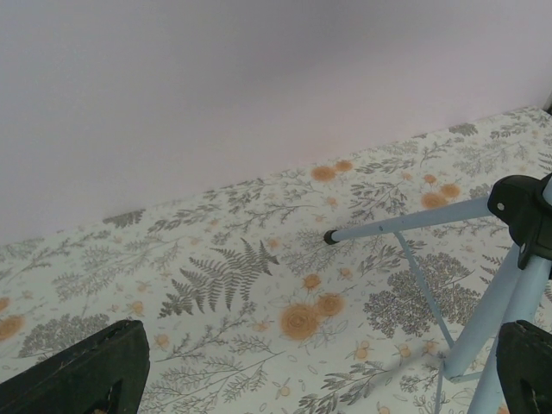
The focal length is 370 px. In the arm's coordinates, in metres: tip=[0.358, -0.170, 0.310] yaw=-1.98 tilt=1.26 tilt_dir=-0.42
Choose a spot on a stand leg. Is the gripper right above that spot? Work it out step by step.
Stand leg: pixel (483, 323)
Where the gripper would land: below the image
Error right in the image: about 0.124 m
Error up in the image: about 0.098 m
Image right, in the arm's axes = (cos(yaw), sin(yaw)) = (cos(-1.98), sin(-1.98)) = (-0.398, -0.917)
Image up, in the arm's axes = (-sin(yaw), cos(yaw)) = (0.917, -0.398)
Move = error right * image right + error up * image up = 0.124 * (-0.398, -0.917) + 0.098 * (0.917, -0.398) = (0.041, -0.153) m
Target = tip + move = (0.358, -0.170) + (0.041, -0.153) = (0.399, -0.323) m
Distance to move = sqrt(0.041^2 + (-0.153)^2) = 0.158 m
Lined up (within 0.02 m)? 0.158 >= 0.02, so no
